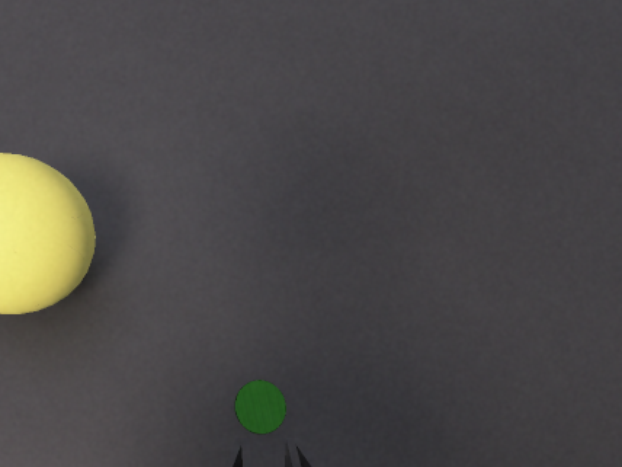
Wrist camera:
Relative to the camera, is pixel (307, 26) nearer than pixel (298, 403)? Write 1 for yes and 0 for no.
0

Relative to the camera, is the coin at (260, 406) nearer than the ball at (5, 233)? Write 1 for yes and 0 for no.
0

Relative to the camera, is pixel (127, 146) nearer than pixel (606, 272)? Write 1 for yes and 0 for no.
1

Relative to the camera, is pixel (364, 457) nearer than pixel (128, 415)? Write 1 for yes and 0 for no.
0

Say the depth of pixel (439, 192).
Around 26.2 cm

